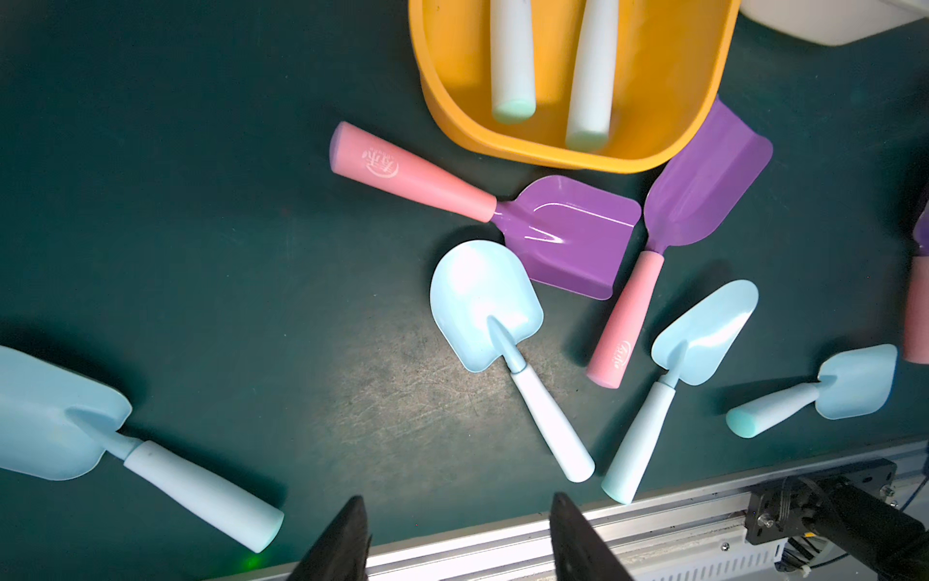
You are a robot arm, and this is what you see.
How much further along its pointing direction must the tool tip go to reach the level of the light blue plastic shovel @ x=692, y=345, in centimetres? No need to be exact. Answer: 18
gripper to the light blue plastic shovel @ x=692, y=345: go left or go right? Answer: right
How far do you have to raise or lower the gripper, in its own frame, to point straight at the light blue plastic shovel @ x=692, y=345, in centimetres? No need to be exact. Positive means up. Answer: -7
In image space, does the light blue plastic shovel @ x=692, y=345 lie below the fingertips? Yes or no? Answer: no
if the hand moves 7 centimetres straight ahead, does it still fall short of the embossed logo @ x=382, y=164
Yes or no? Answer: yes
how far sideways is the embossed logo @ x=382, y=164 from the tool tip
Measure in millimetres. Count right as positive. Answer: -44
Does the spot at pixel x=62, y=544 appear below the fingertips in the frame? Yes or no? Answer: yes
